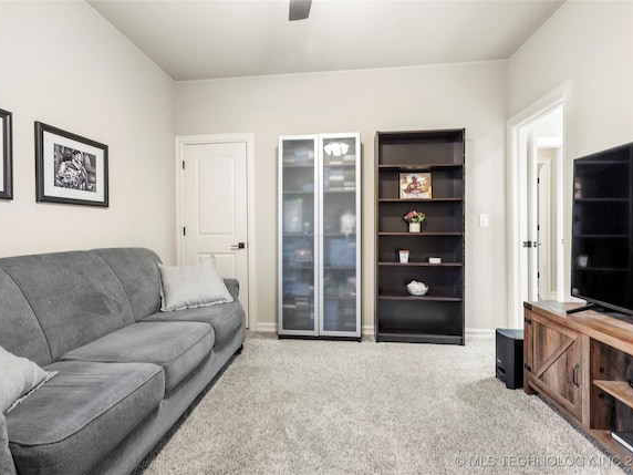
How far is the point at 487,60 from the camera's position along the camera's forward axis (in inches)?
131

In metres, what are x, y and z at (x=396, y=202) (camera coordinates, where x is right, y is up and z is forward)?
(0.79, 0.35, 3.33)

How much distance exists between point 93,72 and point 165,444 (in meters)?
2.55

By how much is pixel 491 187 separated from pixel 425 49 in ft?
4.78

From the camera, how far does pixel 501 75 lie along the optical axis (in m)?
3.33

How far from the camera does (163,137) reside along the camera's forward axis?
3.39 meters

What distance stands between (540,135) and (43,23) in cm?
474

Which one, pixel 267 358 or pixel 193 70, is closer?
pixel 267 358

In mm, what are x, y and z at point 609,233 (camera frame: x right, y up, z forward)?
(1527, 23, 1807)

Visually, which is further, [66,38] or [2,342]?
[66,38]

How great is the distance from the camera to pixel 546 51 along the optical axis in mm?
2710

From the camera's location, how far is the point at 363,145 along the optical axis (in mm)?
3433

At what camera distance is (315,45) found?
2.97 meters

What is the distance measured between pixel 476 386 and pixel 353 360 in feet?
2.94

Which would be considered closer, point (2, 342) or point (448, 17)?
point (2, 342)

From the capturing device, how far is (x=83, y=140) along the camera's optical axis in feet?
7.48

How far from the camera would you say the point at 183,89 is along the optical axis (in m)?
3.61

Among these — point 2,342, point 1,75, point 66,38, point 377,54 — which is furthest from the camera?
point 377,54

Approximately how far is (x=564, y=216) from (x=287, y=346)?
2455 mm

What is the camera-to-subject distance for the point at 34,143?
194 cm

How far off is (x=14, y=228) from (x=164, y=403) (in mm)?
1306

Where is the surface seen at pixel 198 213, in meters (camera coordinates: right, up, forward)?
(-1.29, 0.27, 3.60)

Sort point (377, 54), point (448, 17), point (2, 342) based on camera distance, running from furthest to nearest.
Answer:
1. point (377, 54)
2. point (448, 17)
3. point (2, 342)
